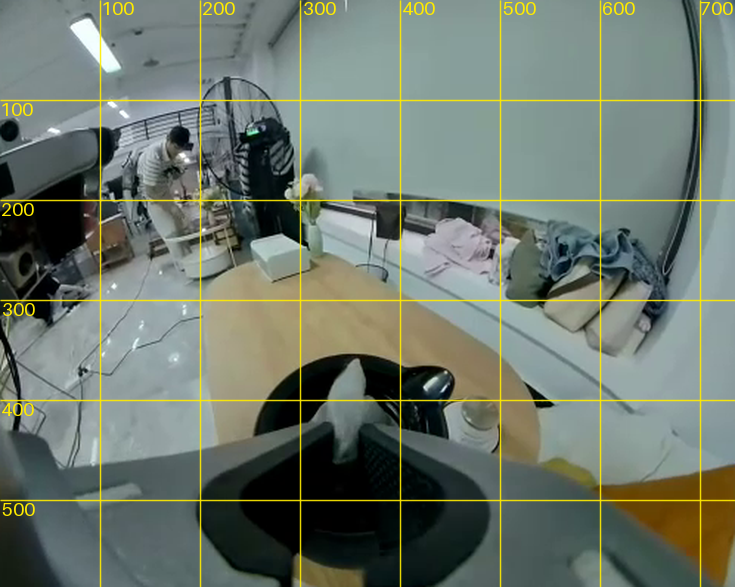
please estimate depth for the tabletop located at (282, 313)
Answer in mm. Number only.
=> 500
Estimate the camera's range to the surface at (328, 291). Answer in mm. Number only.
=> 591
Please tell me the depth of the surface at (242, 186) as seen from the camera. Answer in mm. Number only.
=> 1679
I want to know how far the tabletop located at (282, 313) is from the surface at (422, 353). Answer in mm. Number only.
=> 325
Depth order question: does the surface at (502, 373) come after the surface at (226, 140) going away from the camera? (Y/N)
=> N
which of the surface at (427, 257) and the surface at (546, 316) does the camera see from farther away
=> surface at (427, 257)
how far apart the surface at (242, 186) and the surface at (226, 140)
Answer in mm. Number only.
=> 6675
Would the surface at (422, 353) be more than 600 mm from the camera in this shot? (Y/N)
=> N
